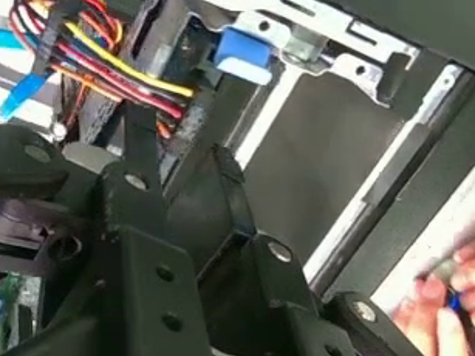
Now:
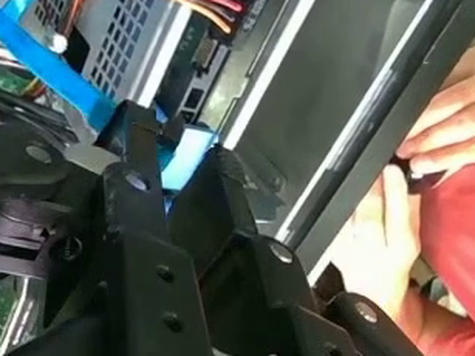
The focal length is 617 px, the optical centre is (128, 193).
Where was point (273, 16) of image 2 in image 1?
[226, 129]
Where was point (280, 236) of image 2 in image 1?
out of view
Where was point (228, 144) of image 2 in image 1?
hidden
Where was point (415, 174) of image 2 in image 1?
out of view
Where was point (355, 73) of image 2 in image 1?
[336, 200]
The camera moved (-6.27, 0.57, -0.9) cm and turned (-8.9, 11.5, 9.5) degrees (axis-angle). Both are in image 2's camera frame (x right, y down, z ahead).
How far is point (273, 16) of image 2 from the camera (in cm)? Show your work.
Same point in image 1: (226, 129)
Lens distortion: small
Corrected for the turn = (226, 129) rotated by (8.9, -11.5, -9.5) degrees = (82, 26)
Disparity in x = 82 - 273 = -191 px
Pixels from centre = 82 - 128 = -46 px
Depth = (focal length * move right - pixels from centre * move ahead) / disparity = (617 * (-6.27) - (-46) * (-0.9)) / (-191) = (-3868.59 - 41.4) / (-191) = -3909.99 / (-191) = 20.5 cm
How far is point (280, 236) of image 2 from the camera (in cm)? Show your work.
Same point in image 1: out of view, so can't triangulate
Estimated depth ≈ 26.1 cm
